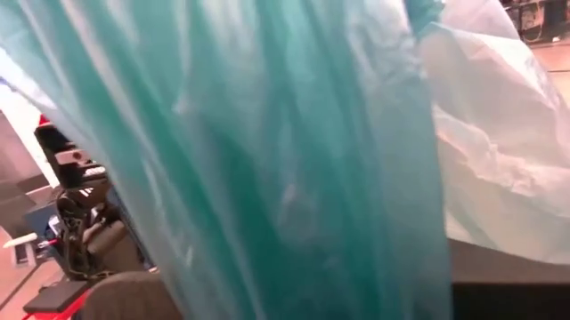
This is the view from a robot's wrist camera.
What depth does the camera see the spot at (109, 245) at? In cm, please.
45.3 centimeters
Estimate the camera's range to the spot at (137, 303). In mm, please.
37 millimeters
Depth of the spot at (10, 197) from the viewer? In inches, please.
94.2 inches
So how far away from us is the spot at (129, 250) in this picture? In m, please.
0.491 meters
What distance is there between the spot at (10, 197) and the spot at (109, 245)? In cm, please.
281.5 centimeters
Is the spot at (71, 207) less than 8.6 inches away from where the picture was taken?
nope
